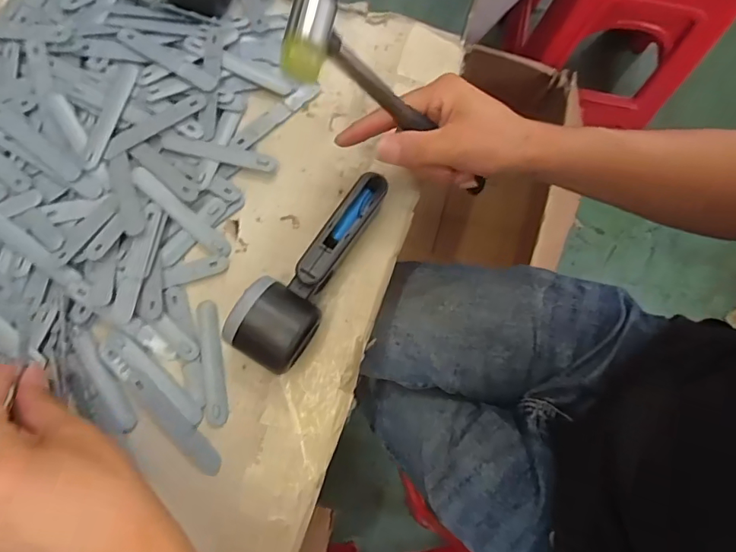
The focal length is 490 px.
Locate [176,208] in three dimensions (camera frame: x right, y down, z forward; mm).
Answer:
(-154, -54, 389)

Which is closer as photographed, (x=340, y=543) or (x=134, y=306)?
(x=134, y=306)

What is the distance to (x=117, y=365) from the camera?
369mm

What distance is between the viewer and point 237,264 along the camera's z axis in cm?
39.9

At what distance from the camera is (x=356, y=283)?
398 mm

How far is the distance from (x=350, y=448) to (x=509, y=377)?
0.705 meters

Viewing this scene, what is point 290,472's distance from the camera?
0.370 meters

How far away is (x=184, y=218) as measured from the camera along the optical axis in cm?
39.2

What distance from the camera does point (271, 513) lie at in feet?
1.185

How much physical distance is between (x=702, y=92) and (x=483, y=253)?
0.826m

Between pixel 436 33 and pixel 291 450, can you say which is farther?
pixel 436 33

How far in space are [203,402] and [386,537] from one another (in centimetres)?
79.9

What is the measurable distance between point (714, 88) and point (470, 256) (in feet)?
2.880

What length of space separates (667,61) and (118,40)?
3.122 feet

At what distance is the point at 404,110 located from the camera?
1.123ft

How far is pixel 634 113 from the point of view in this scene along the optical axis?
3.354 feet

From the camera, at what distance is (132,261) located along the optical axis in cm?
37.5

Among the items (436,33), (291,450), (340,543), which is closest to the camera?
(291,450)

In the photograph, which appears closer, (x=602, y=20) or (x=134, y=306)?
(x=134, y=306)

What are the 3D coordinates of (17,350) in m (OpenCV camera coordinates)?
(-0.260, 0.056, 0.360)

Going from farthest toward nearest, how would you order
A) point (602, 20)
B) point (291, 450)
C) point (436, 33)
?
point (602, 20), point (436, 33), point (291, 450)

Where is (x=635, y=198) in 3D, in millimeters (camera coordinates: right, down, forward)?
(223, -65, 405)

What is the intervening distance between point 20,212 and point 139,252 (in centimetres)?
9.6
